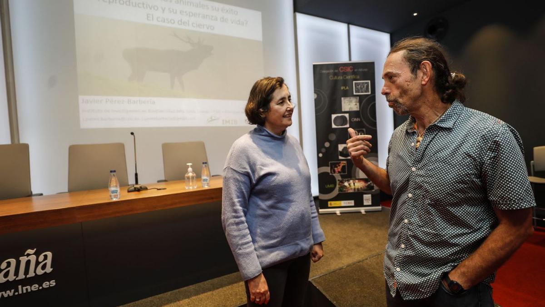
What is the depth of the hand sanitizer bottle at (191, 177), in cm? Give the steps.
Opposite edges: (190, 162), (190, 189)
Actual size ≈ 21.8 cm
Size in the image = 189 - 162 = 27 px
Focal length ≈ 270 px
Depth = focal length * actual size / size in the image = 270 * 21.8 / 27 = 218.0 cm
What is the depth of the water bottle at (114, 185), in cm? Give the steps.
Opposite edges: (112, 169), (115, 200)
Actual size ≈ 21.7 cm
Size in the image = sqrt((115 - 112)^2 + (200 - 169)^2) = 31 px
Depth = focal length * actual size / size in the image = 270 * 21.7 / 31 = 189.0 cm
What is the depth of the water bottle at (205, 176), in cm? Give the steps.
Opposite edges: (205, 161), (205, 187)
Actual size ≈ 22.0 cm
Size in the image = 187 - 161 = 26 px
Depth = focal length * actual size / size in the image = 270 * 22.0 / 26 = 228.5 cm
